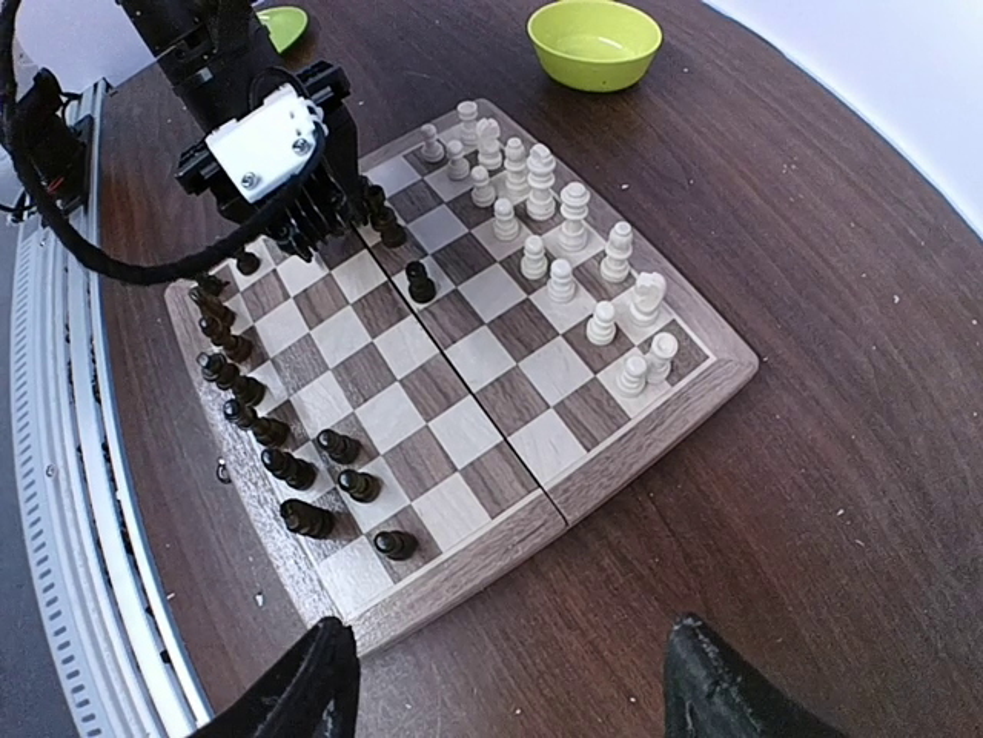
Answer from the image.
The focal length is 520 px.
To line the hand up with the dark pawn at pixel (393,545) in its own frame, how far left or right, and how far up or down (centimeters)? left 5.0 cm, down 7.8 cm
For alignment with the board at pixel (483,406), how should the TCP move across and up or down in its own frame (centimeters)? left 1.1 cm, down 4.3 cm
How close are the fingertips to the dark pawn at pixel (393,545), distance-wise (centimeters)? 14.5 cm
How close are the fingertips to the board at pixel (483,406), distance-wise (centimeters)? 18.5 cm
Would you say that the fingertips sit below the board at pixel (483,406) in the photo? yes
